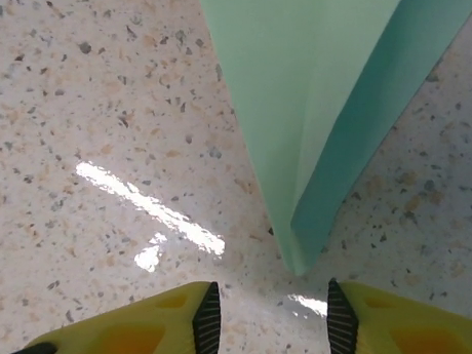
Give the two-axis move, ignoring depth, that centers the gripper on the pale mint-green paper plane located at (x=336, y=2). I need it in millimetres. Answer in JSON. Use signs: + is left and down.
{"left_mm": -16, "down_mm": -61}
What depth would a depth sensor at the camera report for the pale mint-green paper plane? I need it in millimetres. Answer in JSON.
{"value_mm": 103}
